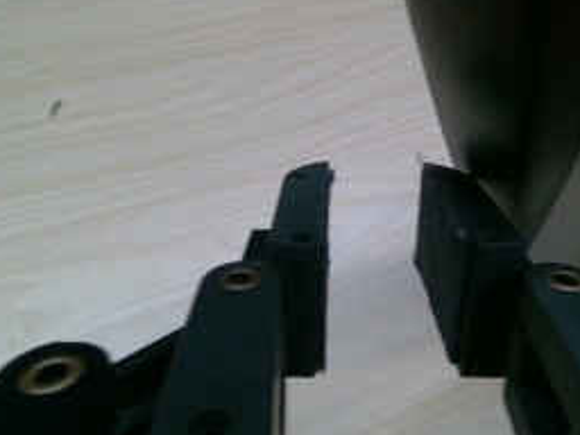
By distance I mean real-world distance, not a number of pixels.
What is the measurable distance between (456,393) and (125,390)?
196 mm

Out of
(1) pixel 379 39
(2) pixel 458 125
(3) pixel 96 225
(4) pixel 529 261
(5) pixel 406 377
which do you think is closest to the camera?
(4) pixel 529 261

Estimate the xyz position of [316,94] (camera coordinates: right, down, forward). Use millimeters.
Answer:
(19, -85, 337)

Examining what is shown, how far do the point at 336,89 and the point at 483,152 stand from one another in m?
0.257

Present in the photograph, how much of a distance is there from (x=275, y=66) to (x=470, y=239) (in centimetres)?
29.8

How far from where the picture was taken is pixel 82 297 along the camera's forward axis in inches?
9.94

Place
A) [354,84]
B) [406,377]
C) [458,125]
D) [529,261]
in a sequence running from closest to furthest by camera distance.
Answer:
[529,261]
[458,125]
[406,377]
[354,84]

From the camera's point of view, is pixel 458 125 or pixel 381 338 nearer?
pixel 458 125

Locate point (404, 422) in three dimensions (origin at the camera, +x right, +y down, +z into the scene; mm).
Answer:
(52, 92, 218)

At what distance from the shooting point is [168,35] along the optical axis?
36.8 centimetres

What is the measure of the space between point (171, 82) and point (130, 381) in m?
0.301

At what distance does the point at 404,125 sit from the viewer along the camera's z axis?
1.052 feet

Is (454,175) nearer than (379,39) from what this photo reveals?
Yes

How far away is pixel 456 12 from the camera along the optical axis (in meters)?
0.082

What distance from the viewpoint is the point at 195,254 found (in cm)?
26.6

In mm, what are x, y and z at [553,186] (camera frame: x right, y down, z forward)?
(49, -6, 86)

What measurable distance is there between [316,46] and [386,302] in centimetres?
20.9

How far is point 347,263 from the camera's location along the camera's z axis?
263 millimetres

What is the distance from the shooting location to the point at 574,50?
68 mm

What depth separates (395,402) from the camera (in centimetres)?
22.3

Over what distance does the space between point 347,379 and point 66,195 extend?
0.183 meters

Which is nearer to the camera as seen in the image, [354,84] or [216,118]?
[216,118]

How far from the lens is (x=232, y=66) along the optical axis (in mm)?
351
